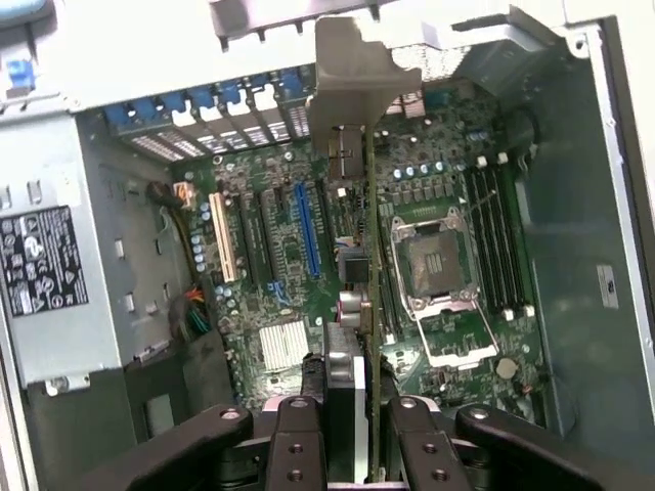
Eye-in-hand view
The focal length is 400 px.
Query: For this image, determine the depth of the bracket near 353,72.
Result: about 10.2 cm
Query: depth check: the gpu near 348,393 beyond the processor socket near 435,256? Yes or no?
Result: no
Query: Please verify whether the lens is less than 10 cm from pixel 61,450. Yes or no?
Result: no
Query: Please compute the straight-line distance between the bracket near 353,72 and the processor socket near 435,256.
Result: about 31.2 cm
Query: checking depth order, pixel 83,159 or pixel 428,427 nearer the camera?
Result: pixel 428,427
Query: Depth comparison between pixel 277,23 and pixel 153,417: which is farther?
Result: pixel 277,23
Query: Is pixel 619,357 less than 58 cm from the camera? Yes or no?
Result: yes
